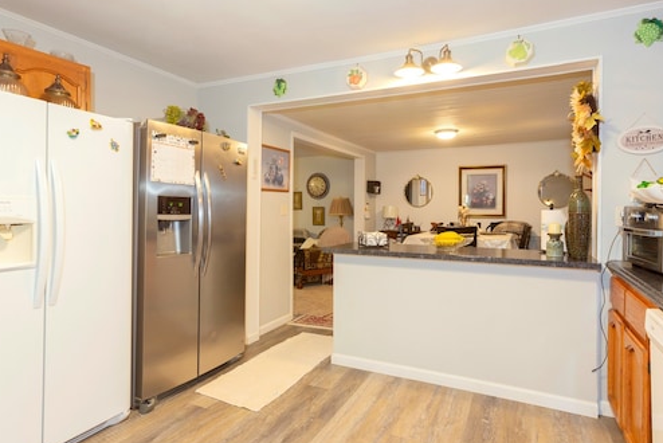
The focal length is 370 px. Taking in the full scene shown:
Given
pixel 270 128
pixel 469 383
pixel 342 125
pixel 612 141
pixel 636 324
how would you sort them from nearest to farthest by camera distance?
1. pixel 636 324
2. pixel 612 141
3. pixel 469 383
4. pixel 270 128
5. pixel 342 125

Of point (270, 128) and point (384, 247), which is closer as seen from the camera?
point (384, 247)

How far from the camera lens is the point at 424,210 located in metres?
7.03

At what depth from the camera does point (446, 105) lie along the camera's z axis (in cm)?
385

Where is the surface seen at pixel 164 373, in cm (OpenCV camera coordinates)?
(-106, 97, 243)

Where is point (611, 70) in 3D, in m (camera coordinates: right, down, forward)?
(1.68, -0.91, 2.12)

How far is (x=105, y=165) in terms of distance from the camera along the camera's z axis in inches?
82.0

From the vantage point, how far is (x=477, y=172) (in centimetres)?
658

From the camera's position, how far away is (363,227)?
7086mm

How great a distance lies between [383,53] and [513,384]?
2.51m

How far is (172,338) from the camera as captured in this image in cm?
246

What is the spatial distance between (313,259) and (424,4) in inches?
167

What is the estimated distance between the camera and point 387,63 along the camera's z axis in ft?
9.04

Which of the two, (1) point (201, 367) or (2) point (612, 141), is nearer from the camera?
(2) point (612, 141)

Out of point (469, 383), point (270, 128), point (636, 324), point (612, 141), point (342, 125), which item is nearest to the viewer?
point (636, 324)

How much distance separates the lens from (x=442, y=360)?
263 centimetres

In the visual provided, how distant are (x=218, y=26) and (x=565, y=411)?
328 centimetres

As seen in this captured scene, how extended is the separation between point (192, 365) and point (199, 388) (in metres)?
0.17

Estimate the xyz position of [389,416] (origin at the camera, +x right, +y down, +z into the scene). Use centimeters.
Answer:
(36, 117, 225)

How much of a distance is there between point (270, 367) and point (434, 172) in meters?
5.12

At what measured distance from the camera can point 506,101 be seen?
12.2 ft

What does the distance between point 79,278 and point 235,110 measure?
201 cm

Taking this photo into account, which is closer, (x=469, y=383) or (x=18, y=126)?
(x=18, y=126)
